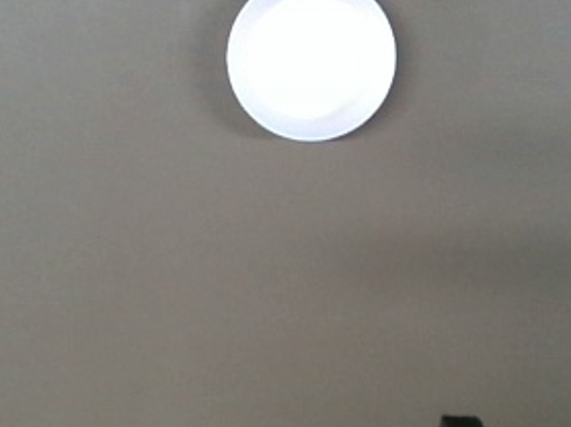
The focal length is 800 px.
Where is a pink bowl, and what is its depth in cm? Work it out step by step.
Location: (311, 58)
Edges: (226, 57), (397, 57)
Size in the image = 397 - 226 = 171 px
Real size ≈ 12.6 cm
Distance from the camera = focal length × real size / size in the image = 800 × 12.6 / 171 = 58.9 cm
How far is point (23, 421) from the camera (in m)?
0.658
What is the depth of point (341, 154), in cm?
61.7
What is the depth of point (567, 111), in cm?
60.7
